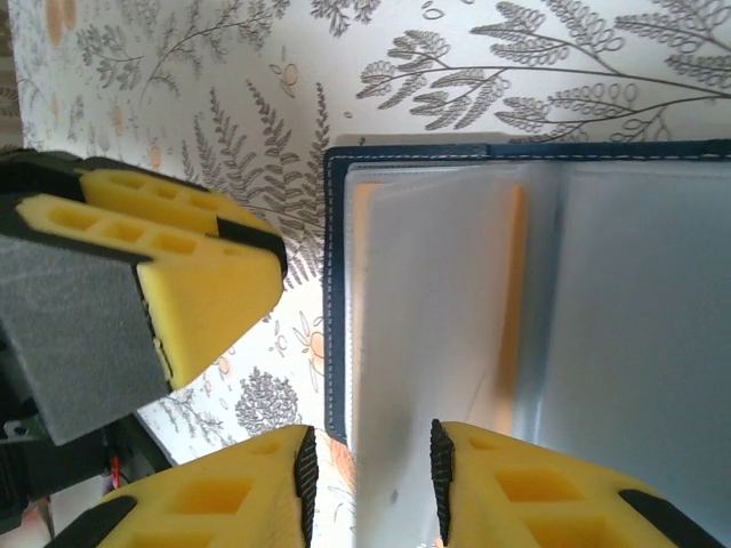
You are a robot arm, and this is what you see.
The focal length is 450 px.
- Pick the farther one: the spot at pixel [300, 145] or the spot at pixel [23, 255].
A: the spot at pixel [300, 145]
B: the spot at pixel [23, 255]
- A
- Pick the farther one: the spot at pixel [613, 155] or the navy cover at [334, 285].
A: the navy cover at [334, 285]
B: the spot at pixel [613, 155]
- A
- Pick the farther one: the spot at pixel [182, 436] or the spot at pixel [186, 329].
A: the spot at pixel [182, 436]
B: the spot at pixel [186, 329]
- A
- Pick the farther one: the spot at pixel [254, 312] or the spot at pixel [134, 23].
A: the spot at pixel [134, 23]
B: the spot at pixel [254, 312]
- A
- Tell me how far it is between the navy cover at [334, 285] and the spot at pixel [254, 312].
A: 2.0 cm
B: 1.0 cm
C: 4.1 cm
- C
- How far is the spot at pixel [134, 23] away from the spot at pixel [300, 145]?
A: 29.2 cm
B: 8.7 cm
C: 15.9 cm
D: 4.7 cm
- C
- how far apart the spot at pixel [182, 436] and the spot at pixel [186, 329]
A: 9.9 cm
B: 96.3 cm
C: 45.1 cm
D: 21.1 cm
- D
